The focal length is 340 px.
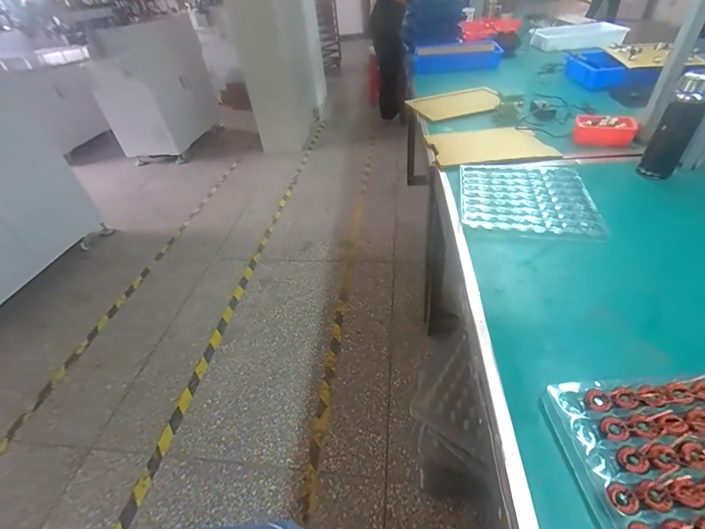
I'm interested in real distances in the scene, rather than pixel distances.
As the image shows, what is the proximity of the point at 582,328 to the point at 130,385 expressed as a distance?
146.3cm

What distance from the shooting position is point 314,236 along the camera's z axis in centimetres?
198.9

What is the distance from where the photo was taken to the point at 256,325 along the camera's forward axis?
1508 millimetres

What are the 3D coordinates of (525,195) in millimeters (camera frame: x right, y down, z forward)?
(422, -166, 820)

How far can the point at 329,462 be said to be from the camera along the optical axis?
106.8 centimetres

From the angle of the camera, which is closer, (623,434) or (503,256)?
(623,434)

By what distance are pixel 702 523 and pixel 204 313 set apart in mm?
1591

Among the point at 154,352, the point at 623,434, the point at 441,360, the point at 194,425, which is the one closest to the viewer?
the point at 623,434

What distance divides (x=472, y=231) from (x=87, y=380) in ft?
4.887

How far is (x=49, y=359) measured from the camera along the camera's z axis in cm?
142.5

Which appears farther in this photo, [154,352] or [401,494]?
[154,352]

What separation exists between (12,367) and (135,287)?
51.0cm

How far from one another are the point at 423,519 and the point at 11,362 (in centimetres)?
161.4

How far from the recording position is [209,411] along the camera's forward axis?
4.004 ft

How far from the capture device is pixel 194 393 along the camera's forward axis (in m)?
1.269

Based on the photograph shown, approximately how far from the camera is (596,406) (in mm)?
416

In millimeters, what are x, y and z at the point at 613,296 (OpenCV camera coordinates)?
(438, 54, 563)

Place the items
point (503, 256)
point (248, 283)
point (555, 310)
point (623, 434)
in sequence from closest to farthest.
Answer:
point (623, 434)
point (555, 310)
point (503, 256)
point (248, 283)

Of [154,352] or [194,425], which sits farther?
[154,352]

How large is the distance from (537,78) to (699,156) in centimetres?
93.3

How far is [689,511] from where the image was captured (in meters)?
0.334

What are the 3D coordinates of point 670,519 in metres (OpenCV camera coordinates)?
(0.313, 0.251, 0.331)

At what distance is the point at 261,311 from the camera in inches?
61.52
